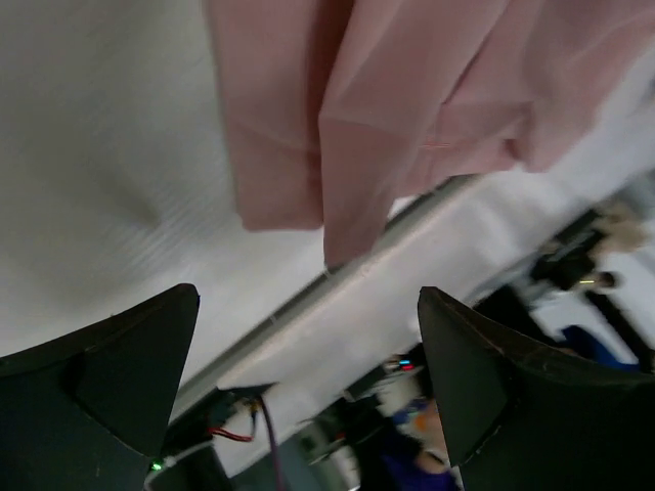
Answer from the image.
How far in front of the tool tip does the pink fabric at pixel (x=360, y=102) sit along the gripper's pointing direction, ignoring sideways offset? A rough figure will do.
25 mm
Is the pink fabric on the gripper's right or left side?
right
